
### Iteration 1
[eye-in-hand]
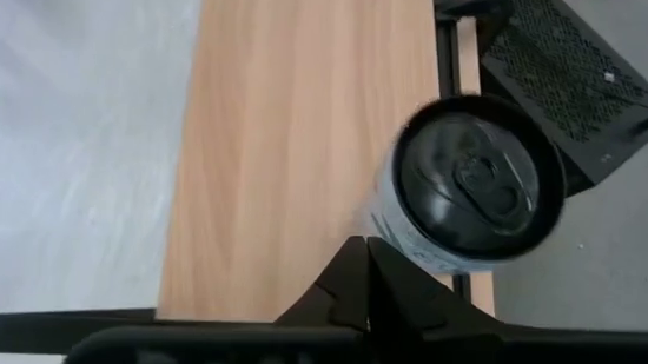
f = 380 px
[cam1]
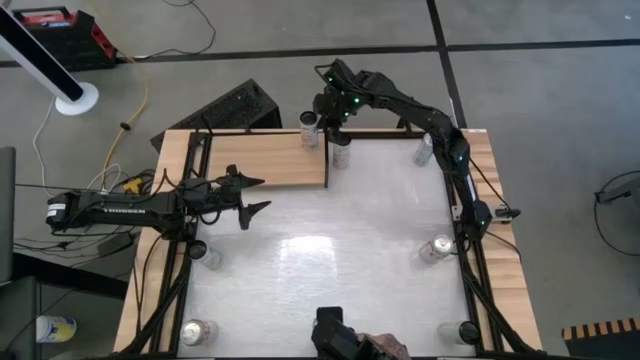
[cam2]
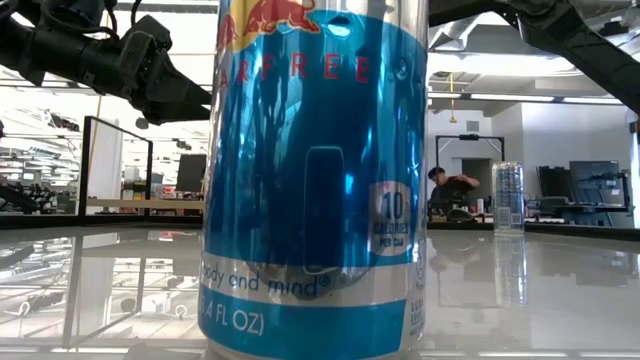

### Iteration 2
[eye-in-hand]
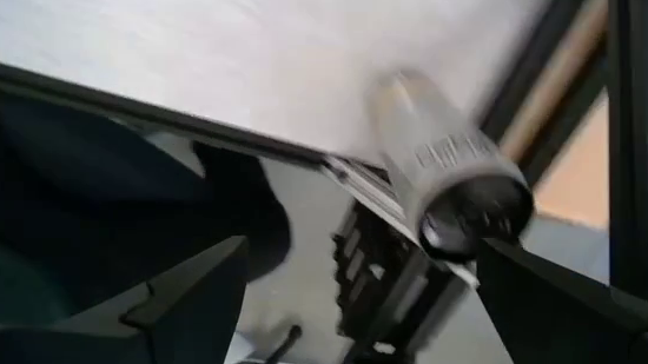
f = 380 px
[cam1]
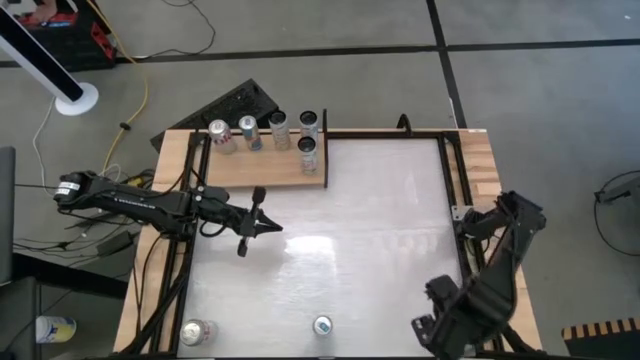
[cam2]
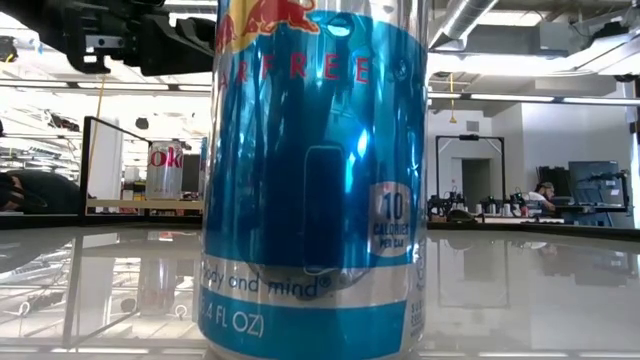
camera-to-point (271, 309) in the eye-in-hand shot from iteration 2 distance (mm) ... 1224
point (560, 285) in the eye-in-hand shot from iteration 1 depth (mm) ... 1113
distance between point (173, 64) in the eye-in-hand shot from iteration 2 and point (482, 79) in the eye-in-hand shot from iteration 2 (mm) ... 231
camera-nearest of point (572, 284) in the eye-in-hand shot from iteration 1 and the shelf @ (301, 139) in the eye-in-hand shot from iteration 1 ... shelf @ (301, 139) in the eye-in-hand shot from iteration 1
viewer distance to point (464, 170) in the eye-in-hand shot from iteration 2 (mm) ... 177
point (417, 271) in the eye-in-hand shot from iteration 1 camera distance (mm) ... 80
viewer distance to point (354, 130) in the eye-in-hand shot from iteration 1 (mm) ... 291
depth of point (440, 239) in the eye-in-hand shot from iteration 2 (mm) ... 189
